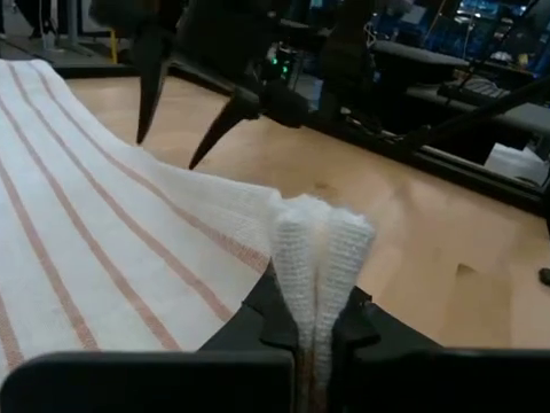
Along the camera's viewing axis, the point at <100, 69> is 25.9 in out.
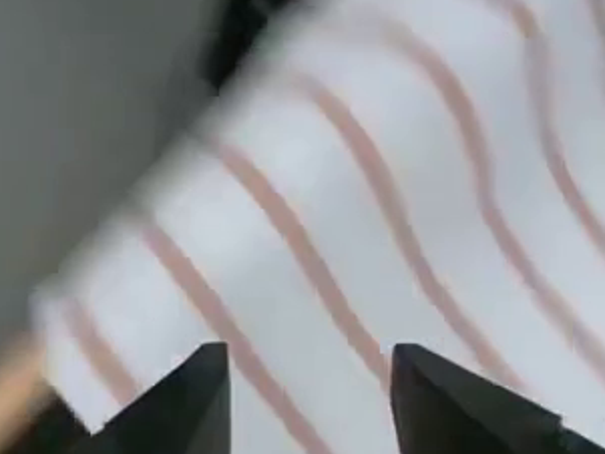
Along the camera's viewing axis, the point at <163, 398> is 3.2 in out.
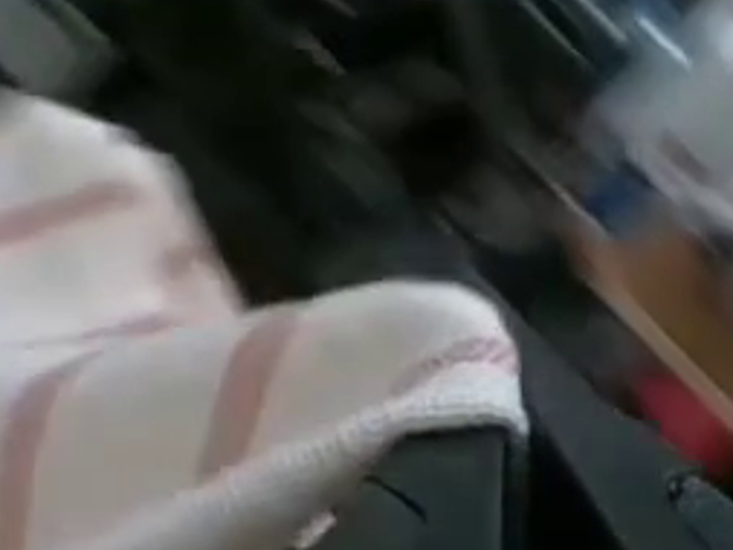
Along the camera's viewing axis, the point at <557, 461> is 3.1 in out.
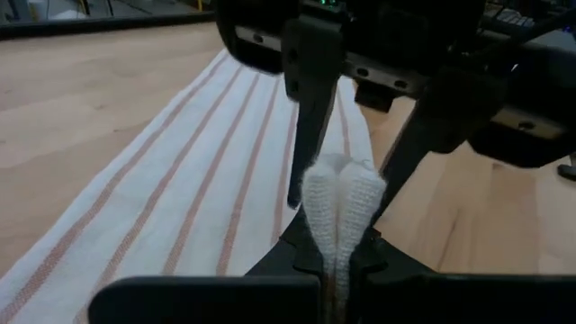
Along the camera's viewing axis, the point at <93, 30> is 19.9 in out.
